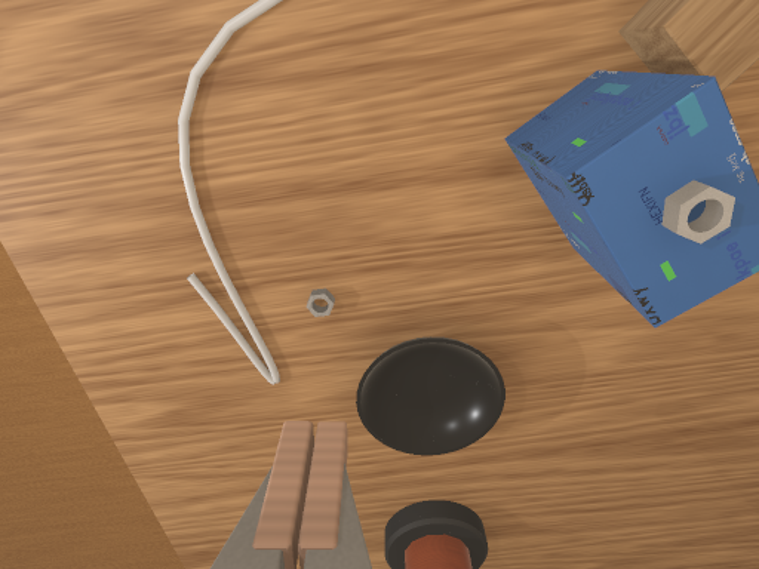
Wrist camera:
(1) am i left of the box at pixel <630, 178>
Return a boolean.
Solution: True
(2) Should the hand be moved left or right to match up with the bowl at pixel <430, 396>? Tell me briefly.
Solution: Going by the photo, right.
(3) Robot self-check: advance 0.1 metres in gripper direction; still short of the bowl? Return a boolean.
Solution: True
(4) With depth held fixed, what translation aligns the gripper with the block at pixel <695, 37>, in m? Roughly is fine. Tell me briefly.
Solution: Just 0.15 metres right and 0.08 metres up.
